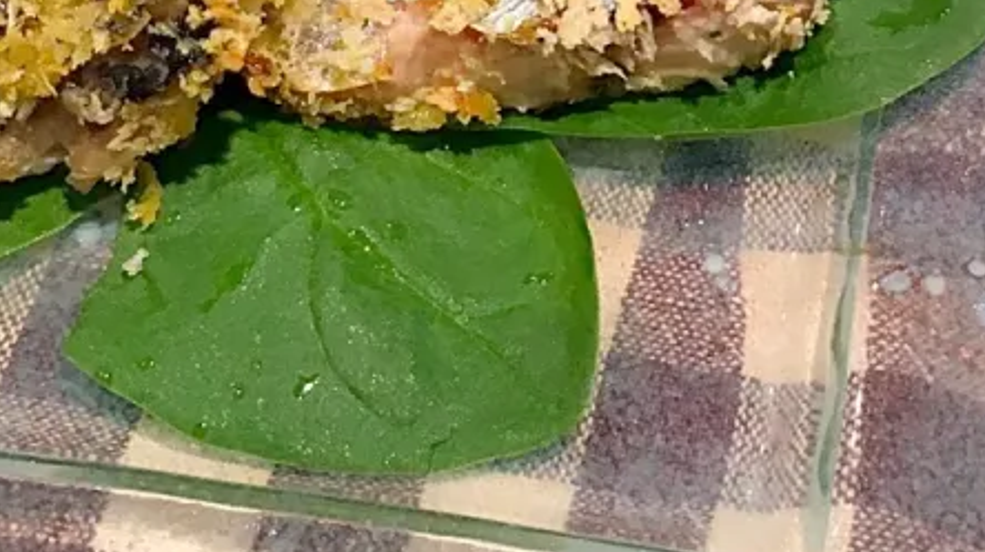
Operator: What would the spinach leaf at 351,298 measure tip to tip?
Robot: Roughly 2 in.
